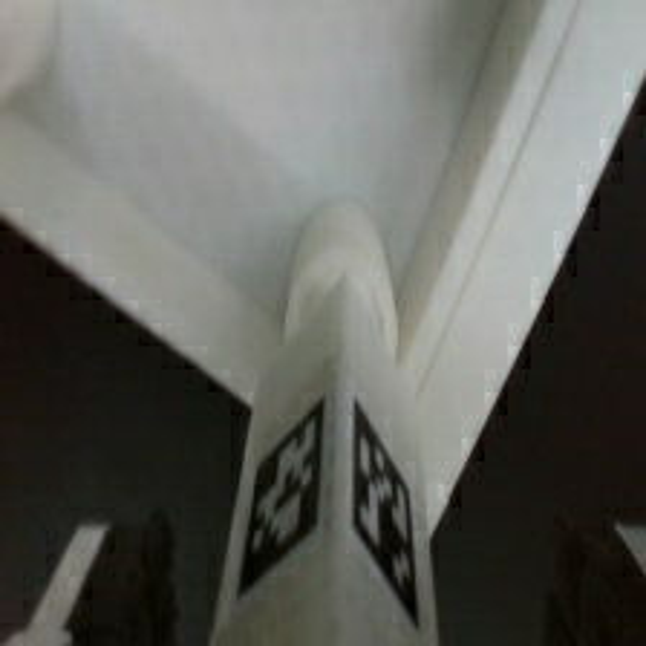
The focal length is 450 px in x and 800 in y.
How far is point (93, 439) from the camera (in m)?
0.18
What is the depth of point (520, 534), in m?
0.19
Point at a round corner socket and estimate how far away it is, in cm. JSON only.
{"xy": [341, 240], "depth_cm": 13.9}
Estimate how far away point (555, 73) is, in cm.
11.4
